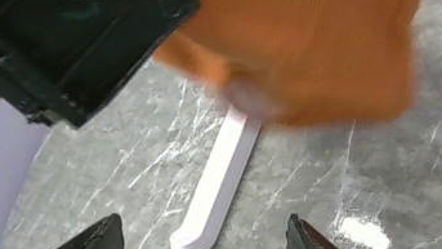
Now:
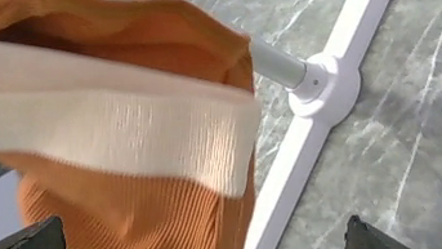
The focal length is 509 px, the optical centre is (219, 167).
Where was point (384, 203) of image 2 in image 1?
[336, 151]
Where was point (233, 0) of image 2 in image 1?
hidden
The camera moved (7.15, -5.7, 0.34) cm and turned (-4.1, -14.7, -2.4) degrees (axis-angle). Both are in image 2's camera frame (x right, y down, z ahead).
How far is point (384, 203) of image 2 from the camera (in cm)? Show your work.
Same point in image 1: (336, 151)
Lens distortion: small
With the camera's turn undone = (336, 151) rotated by (4.1, 14.7, 2.4) degrees = (488, 119)
Parallax in x = 488 - 384 = 104 px
Pixels from centre = 488 - 219 = 269 px
Depth = (focal length · move right - pixels from centre · move ahead) / parallax = (509 · 7.15 - 269 · 0.34) / 104 = (3639.35 - 91.46) / 104 = 3547.89 / 104 = 34.1 cm
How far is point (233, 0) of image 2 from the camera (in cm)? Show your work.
Same point in image 1: hidden, so can't triangulate
Depth by eye ≈ 68.2 cm
